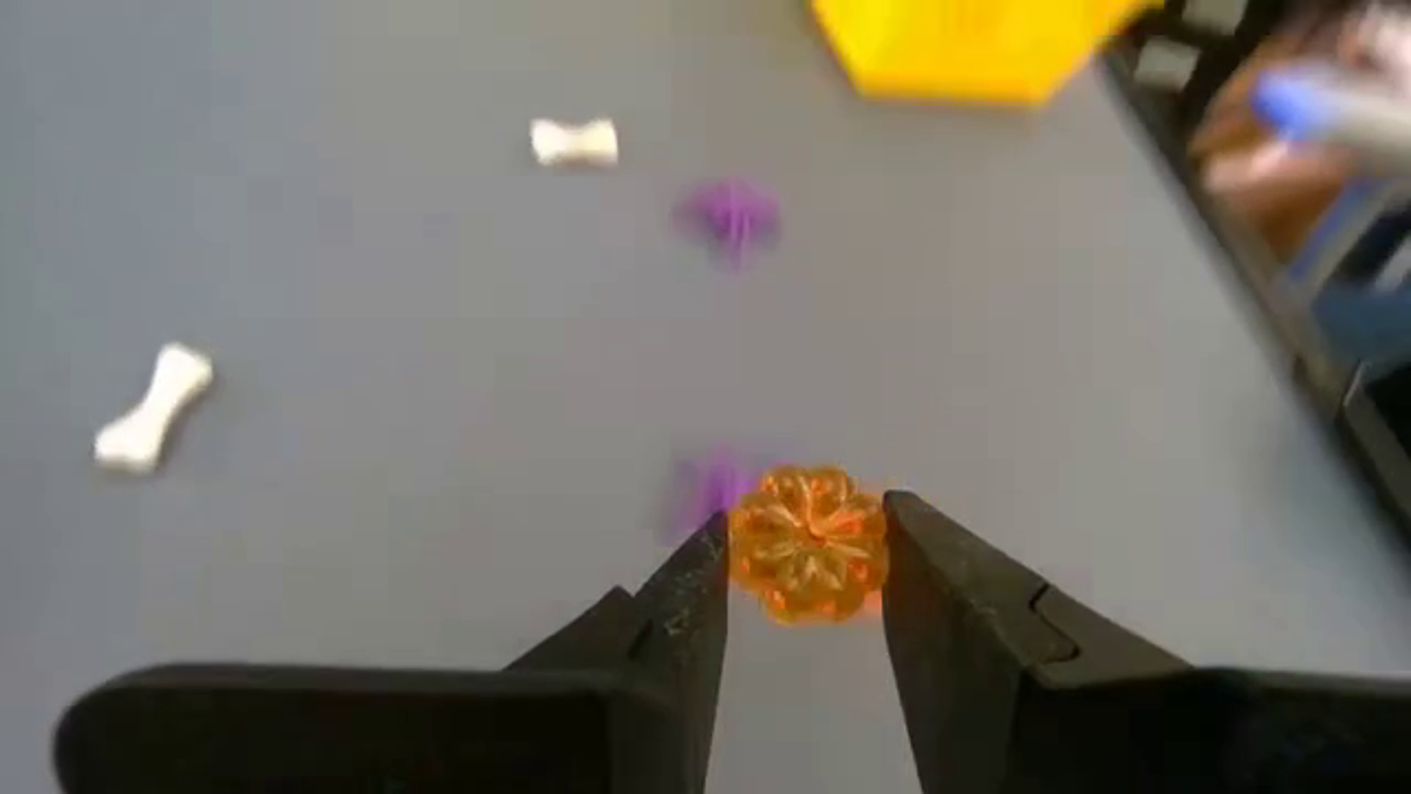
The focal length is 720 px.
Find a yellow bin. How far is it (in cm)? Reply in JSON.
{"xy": [977, 51], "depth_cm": 26.4}
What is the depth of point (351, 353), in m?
0.161
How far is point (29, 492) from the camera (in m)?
0.130
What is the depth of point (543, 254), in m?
0.192
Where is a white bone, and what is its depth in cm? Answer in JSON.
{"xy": [128, 442], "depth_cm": 13.5}
